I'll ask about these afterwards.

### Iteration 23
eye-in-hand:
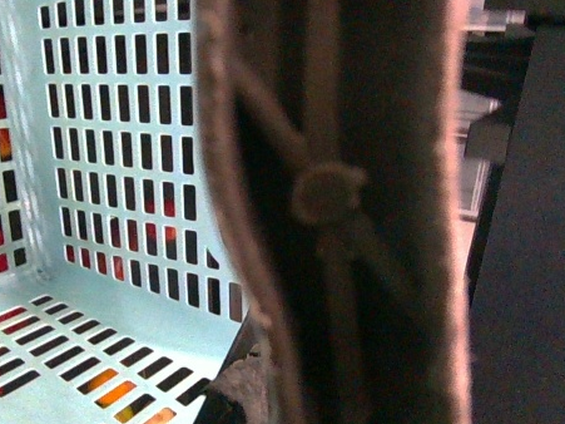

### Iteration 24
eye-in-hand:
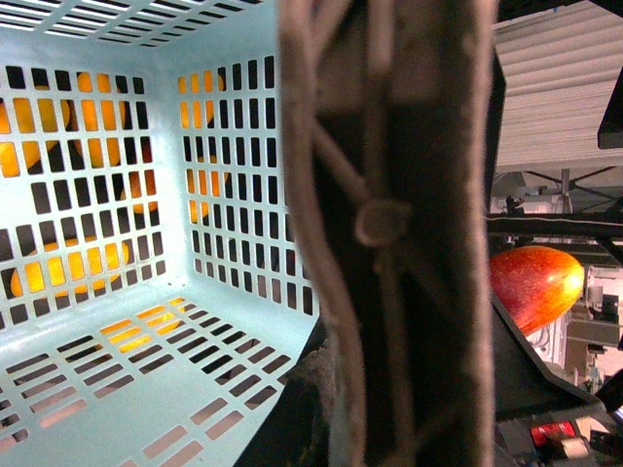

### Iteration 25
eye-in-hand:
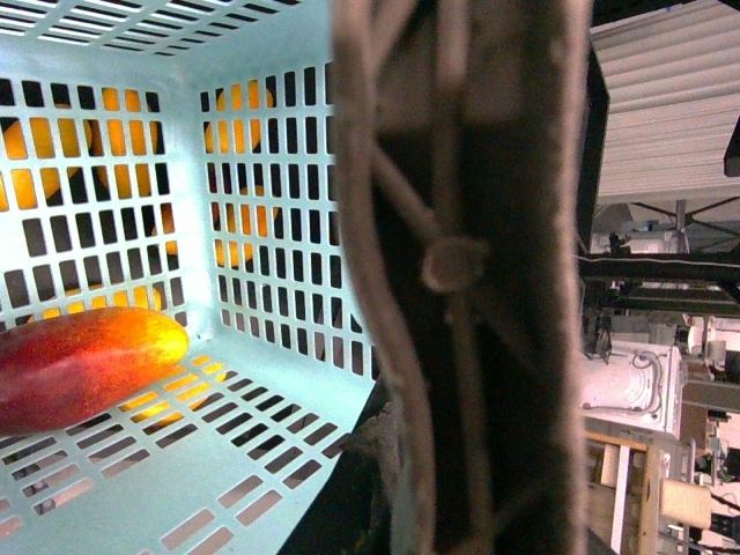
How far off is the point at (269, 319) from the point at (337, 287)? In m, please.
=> 0.070m
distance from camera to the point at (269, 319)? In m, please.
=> 0.331m
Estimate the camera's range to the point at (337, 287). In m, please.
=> 0.290m
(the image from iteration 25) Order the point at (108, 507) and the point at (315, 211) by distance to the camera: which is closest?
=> the point at (108, 507)
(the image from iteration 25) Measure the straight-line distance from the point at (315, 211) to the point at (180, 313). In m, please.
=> 0.139m
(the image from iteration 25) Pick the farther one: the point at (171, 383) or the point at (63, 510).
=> the point at (171, 383)
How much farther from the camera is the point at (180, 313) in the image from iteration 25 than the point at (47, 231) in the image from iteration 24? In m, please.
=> 0.064m
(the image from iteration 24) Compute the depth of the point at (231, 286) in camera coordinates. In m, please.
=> 0.338m
